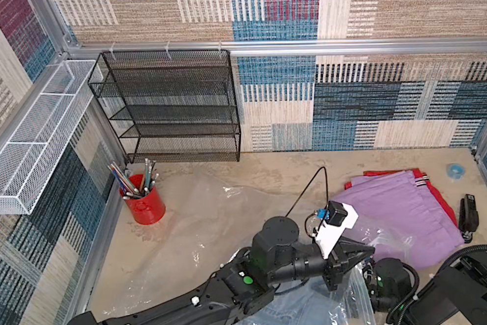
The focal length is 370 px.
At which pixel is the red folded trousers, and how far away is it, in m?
(419, 176), 1.112 m
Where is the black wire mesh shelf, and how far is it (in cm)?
(168, 105), 111.8 cm
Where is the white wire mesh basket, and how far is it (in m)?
(17, 176), 0.725 m
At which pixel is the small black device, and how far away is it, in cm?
(468, 223), 100.1 cm
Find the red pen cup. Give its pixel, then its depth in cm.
(147, 208), 101.5 cm
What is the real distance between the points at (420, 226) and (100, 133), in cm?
96.5
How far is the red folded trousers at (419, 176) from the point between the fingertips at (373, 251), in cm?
51.7
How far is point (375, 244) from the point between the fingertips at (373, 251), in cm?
1.3
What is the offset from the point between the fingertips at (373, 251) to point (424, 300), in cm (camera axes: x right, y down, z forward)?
8.8, 8.4, -1.2
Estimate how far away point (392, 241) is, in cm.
81.9
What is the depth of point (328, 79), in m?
1.069
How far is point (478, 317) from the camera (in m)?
0.522
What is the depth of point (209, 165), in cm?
121.5
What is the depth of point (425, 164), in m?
1.213
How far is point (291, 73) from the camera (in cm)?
105.1
